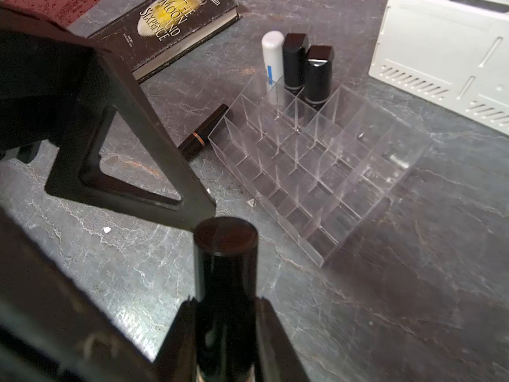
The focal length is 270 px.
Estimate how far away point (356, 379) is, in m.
0.18
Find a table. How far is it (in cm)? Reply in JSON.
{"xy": [422, 281], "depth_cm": 19.9}
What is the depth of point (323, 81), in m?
0.20
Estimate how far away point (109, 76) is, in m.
0.11
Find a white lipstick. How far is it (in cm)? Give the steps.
Location: (272, 55)
Endpoints: (273, 31), (273, 85)
Size in pixels = 85 − 31 = 54 px
True size ≈ 4.4 cm
Distance from the camera = focal length × true size ÷ size in pixels = 270 × 4.4 ÷ 54 = 22.0 cm
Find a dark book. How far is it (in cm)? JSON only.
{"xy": [173, 21], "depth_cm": 39.9}
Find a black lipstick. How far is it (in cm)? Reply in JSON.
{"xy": [226, 261], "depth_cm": 7.3}
